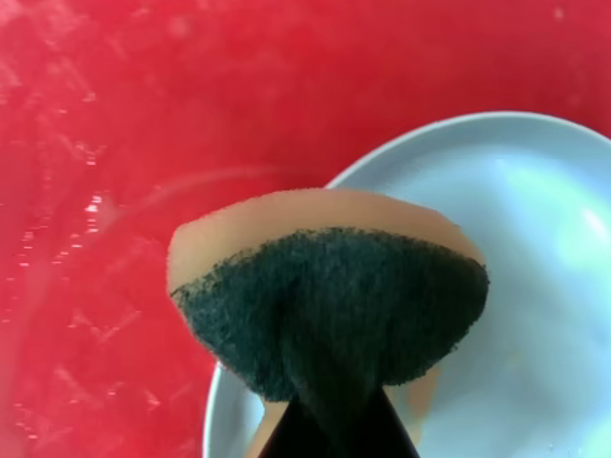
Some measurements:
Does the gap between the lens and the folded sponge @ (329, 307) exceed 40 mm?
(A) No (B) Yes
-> (B) Yes
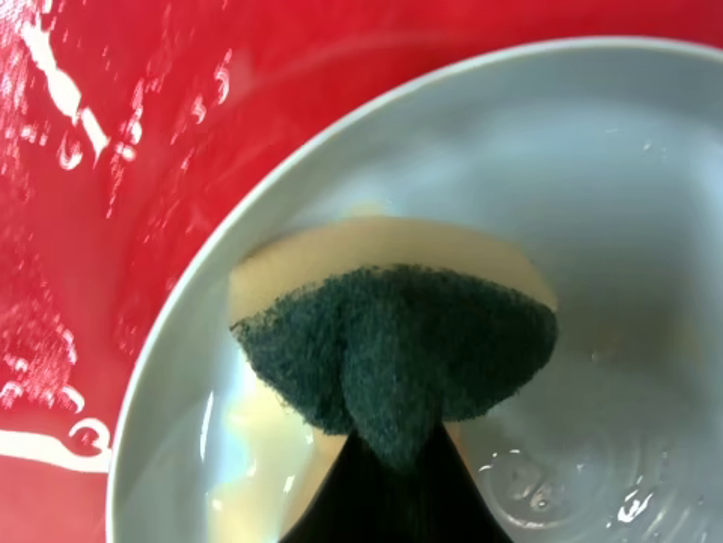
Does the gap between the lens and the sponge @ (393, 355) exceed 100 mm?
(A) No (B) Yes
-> (A) No
